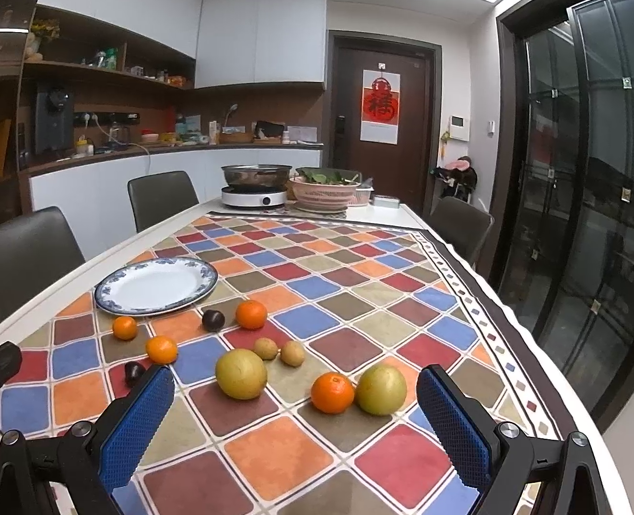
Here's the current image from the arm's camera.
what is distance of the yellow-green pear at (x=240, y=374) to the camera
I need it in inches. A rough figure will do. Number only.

9

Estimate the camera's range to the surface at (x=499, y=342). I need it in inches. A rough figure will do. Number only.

14

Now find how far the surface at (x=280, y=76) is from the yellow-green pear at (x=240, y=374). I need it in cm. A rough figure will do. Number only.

216

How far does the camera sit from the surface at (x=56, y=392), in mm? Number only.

199

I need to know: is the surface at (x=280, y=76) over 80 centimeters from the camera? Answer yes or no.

yes

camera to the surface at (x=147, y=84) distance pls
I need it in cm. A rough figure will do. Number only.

154

